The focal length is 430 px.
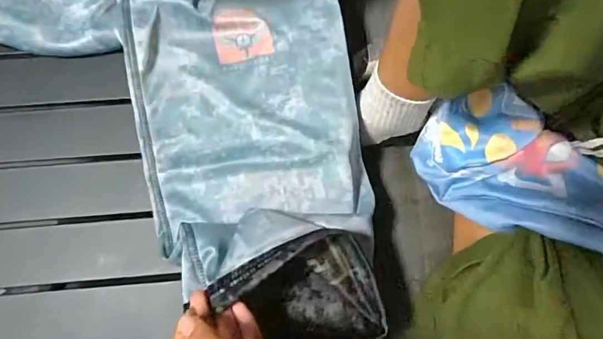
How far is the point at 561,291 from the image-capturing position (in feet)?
1.094

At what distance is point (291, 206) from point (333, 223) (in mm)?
48

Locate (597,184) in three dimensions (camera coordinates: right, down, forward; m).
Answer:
(0.269, 0.014, 0.367)

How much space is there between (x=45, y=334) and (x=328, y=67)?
0.354 m

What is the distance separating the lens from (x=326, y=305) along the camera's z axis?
1.246ft

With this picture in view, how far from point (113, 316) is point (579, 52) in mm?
418

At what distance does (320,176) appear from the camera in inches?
16.47

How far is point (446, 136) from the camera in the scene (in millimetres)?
427

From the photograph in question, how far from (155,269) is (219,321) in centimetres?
10.7

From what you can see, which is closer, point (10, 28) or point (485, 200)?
point (485, 200)

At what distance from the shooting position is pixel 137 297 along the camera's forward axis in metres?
0.405

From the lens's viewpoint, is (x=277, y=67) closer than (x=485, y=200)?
No

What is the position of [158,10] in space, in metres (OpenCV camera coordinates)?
(-0.143, -0.161, 0.437)

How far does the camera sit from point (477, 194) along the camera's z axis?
0.408 meters

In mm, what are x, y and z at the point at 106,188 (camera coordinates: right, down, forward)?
(-185, 17, 430)

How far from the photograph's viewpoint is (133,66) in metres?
0.432

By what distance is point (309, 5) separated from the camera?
451mm

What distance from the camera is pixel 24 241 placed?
1.375 ft

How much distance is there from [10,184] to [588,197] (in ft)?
1.771

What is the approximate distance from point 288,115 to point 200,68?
10.6 cm

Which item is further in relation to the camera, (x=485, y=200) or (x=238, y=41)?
(x=238, y=41)
